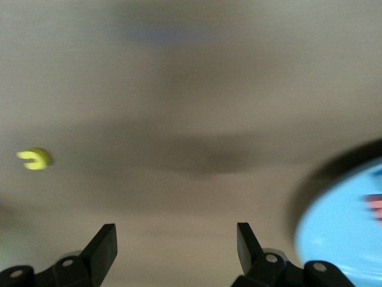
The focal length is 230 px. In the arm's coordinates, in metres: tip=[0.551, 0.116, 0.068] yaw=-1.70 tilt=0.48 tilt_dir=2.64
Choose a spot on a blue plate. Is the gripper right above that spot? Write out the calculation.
Blue plate: at (342, 229)
Where the gripper would land: (193, 167)
Gap right in the image ≈ 0.150 m
Gap up in the image ≈ -0.055 m
Image right, in the arm's axes = (cos(yaw), sin(yaw)) = (cos(-1.70), sin(-1.70)) = (-0.129, -0.992)
Image up, in the arm's axes = (-sin(yaw), cos(yaw)) = (0.992, -0.129)
Move = gap right · image right + gap up · image up = 0.150 · (-0.129, -0.992) + (-0.055) · (0.992, -0.129) = (-0.074, -0.142) m
New position = tip + move = (0.551, 0.116) + (-0.074, -0.142) = (0.477, -0.026) m
Distance to move = √((-0.074)² + (-0.142)²) = 0.160 m
Lined up (within 0.02 m)? 0.160 ≥ 0.02, so no
